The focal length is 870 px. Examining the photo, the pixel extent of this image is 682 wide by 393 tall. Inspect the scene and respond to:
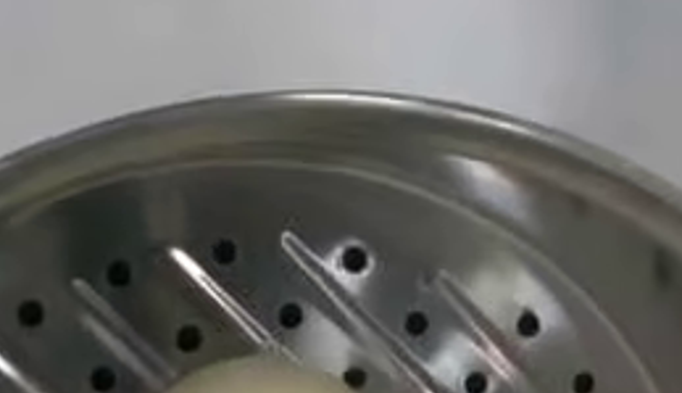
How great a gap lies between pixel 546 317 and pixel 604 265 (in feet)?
0.070

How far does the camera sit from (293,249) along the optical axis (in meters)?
0.232

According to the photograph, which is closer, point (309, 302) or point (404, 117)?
point (404, 117)

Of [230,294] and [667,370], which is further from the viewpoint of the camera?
[667,370]

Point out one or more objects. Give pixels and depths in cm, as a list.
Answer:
- perforated tray (248,328): 22.7 cm

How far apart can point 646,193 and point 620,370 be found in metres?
0.095

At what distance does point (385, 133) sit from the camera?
0.587 ft

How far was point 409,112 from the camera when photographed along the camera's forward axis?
16.7 centimetres

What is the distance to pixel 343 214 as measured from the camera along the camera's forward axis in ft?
0.775

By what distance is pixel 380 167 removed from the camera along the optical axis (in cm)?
23.6

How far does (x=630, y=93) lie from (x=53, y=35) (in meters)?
0.265

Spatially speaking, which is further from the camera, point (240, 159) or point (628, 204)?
point (240, 159)

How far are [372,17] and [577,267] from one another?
0.609ft

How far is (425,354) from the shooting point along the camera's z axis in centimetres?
24.3

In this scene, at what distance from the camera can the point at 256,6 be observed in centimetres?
38.4

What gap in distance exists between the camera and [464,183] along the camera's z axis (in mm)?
235

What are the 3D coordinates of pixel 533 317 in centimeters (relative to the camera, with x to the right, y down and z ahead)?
(5.4, 3.5, 25.5)

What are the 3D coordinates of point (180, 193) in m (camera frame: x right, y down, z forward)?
(-0.042, -0.001, 0.223)
